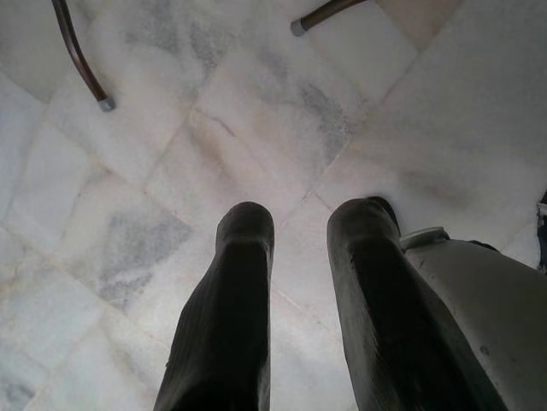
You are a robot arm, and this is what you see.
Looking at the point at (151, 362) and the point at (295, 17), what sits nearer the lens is the point at (295, 17).
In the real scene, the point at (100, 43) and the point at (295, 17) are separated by 14.6 in, point to point.
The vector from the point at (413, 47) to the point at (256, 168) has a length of 12.8 in.
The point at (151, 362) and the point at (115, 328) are 4.0 in apart.
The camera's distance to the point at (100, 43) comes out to 26.0 in.
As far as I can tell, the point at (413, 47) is 22.4 in from the camera.
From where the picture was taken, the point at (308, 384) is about 25.7 in away.
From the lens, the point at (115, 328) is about 28.1 in away.
